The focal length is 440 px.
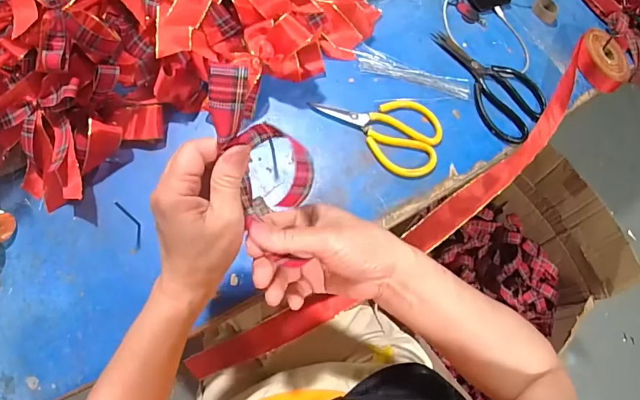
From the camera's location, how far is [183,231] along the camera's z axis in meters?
0.299

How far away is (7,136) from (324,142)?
1.352 feet

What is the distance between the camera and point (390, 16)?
61.3 centimetres

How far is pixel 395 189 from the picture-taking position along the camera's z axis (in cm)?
53.2

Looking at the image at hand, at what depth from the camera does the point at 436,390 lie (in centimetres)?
49.5

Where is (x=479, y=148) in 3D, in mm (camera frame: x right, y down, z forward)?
(217, -73, 565)

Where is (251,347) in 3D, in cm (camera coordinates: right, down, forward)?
(-8.6, 19.5, 55.8)

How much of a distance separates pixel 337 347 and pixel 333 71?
1.163ft

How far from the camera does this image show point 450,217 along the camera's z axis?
618 mm

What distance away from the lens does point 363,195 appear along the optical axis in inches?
20.72

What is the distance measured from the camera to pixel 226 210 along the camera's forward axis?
0.315 m

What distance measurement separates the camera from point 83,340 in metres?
0.444

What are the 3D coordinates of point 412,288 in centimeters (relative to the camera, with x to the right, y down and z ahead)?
(7.8, 6.9, 35.5)

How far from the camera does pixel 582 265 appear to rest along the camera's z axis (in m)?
0.925
